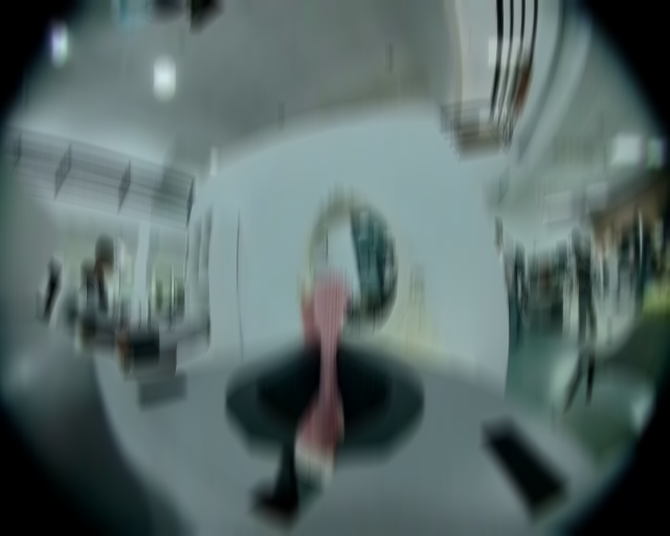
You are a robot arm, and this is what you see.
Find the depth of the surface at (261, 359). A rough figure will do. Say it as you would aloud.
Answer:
seven centimetres
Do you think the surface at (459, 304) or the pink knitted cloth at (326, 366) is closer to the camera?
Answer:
the pink knitted cloth at (326, 366)
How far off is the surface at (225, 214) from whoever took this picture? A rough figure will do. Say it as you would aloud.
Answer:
one hundred twenty centimetres
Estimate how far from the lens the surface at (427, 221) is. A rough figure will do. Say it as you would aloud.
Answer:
fifty-eight centimetres
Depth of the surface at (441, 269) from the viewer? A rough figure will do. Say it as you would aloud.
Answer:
fifty-three centimetres
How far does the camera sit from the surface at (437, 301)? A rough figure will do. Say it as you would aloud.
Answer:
fifty-two centimetres
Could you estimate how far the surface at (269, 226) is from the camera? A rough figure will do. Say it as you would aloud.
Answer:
one hundred six centimetres
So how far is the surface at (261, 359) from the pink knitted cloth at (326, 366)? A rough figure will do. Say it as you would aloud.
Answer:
five centimetres
